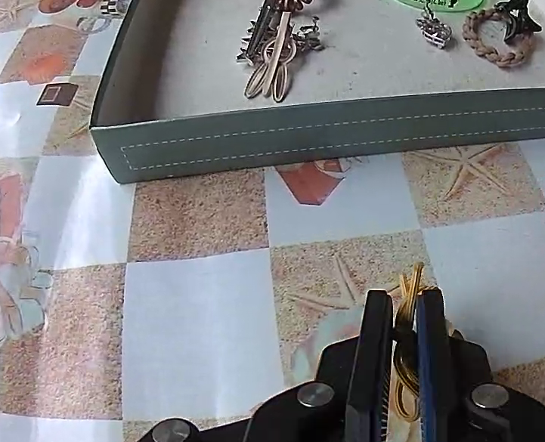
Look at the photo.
[INFO] pixel (543, 175) vs pixel (405, 3) nearer: pixel (543, 175)
[INFO] pixel (241, 7) vs pixel (515, 198) nearer: pixel (515, 198)
[INFO] pixel (464, 207) vs pixel (221, 3) nearer: pixel (464, 207)
[INFO] measured depth of pixel (504, 128): 20.0 cm
